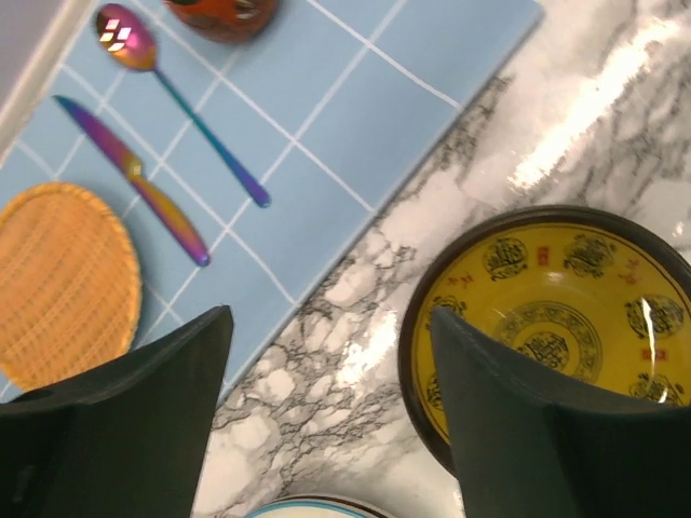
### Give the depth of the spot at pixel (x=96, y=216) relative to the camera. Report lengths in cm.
33.2cm

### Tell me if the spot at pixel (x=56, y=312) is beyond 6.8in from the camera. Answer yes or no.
yes

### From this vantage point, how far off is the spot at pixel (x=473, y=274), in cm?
22.1cm

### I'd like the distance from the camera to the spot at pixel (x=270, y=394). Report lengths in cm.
30.8cm

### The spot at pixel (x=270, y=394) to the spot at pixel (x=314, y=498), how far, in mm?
75mm

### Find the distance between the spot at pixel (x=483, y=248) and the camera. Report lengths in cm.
21.7cm

